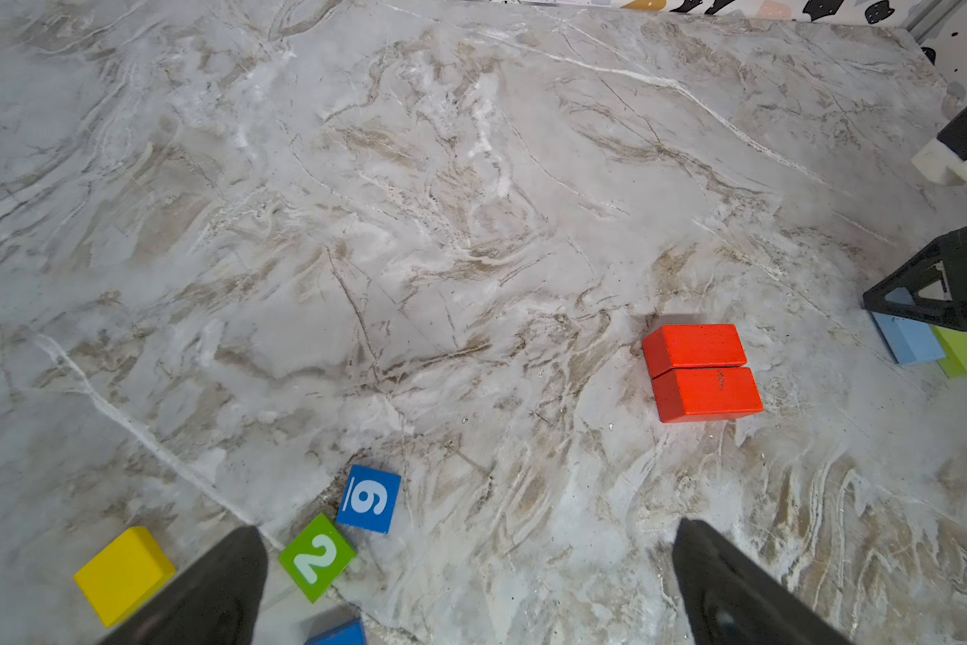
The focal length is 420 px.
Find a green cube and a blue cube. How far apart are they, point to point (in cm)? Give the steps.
Green cube: pixel (321, 553), depth ≈ 22.7 cm
Blue cube: pixel (370, 494), depth ≈ 24.1 cm
Offset across the image ≈ 3.4 cm
Depth offset = 24.1 − 22.7 = 1.4 cm
Total distance = √(offset across the image² + depth offset²) = √(3.4² + 1.4²) = 3.7 cm
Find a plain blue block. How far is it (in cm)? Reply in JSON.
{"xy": [341, 638], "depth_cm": 21.4}
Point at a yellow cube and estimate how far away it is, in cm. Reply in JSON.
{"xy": [119, 579], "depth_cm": 20.9}
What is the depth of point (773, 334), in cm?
34.6
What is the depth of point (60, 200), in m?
0.296
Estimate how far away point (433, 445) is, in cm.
27.1
